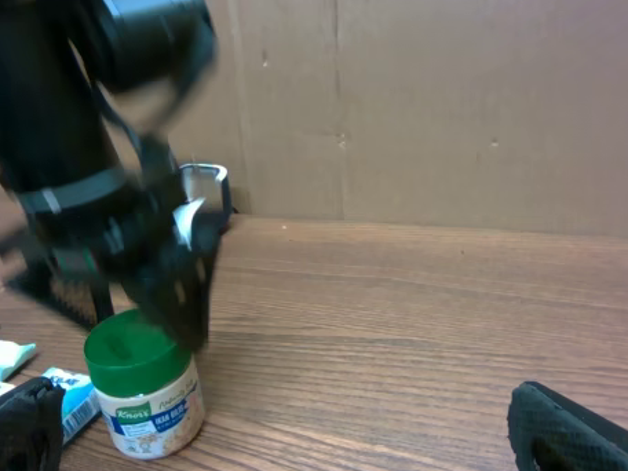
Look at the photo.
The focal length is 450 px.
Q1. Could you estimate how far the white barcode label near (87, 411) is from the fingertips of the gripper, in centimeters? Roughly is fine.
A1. 29

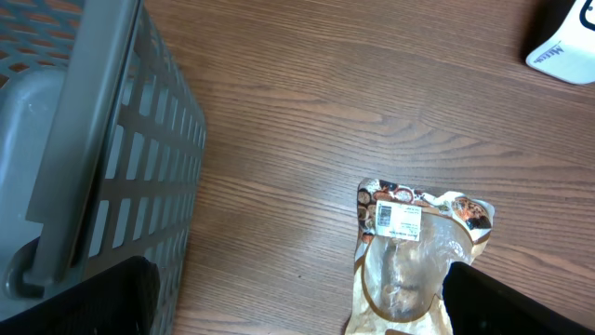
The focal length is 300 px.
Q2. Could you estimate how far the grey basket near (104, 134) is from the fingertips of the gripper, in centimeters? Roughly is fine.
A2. 8

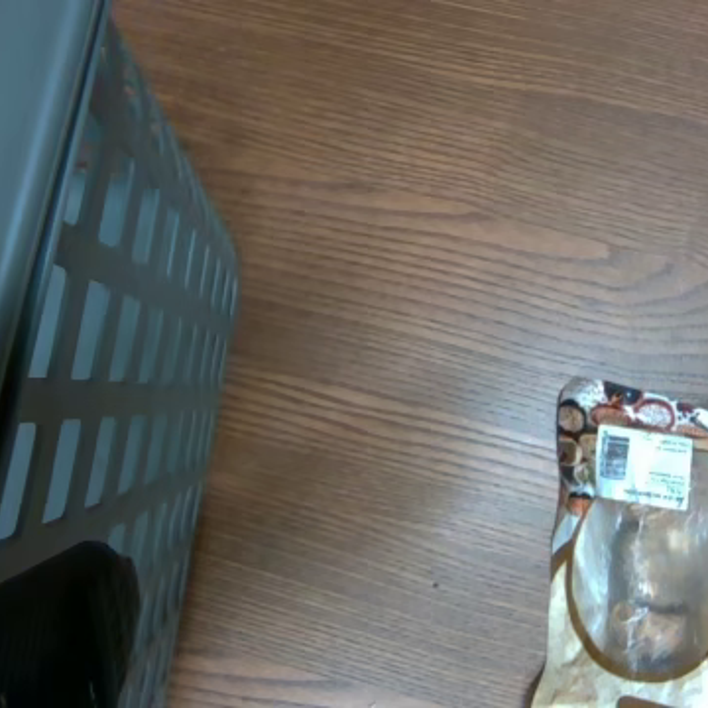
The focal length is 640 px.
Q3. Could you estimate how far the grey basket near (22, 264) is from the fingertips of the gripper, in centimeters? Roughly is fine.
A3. 8

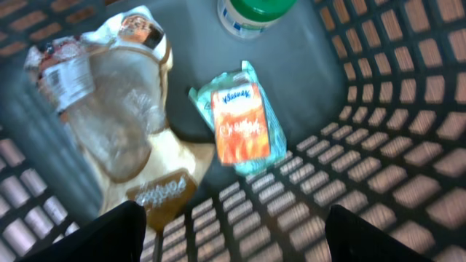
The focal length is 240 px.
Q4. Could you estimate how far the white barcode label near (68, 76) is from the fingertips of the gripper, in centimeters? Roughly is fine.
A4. 21

